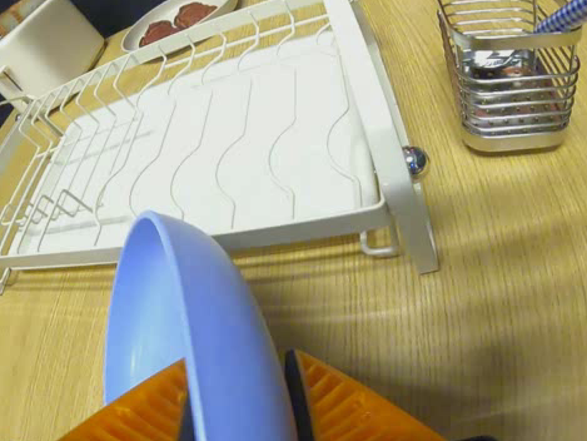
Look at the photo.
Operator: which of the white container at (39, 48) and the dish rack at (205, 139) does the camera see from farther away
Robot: The white container
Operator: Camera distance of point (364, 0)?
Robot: 39.2 centimetres
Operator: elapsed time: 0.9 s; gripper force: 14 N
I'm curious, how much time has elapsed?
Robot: The elapsed time is 0.9 s.
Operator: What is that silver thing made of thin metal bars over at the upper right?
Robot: It's a small metal wire basket, like a utensil holder.
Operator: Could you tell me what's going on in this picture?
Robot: A gripper with orange fingers holds a blue dish in front of a white wire rack on a wooden surface, with a silver wire basket off to the right.
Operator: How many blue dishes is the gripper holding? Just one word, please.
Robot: One
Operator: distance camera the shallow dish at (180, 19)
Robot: 51.2 centimetres
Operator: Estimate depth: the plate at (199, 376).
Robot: 9.0 centimetres
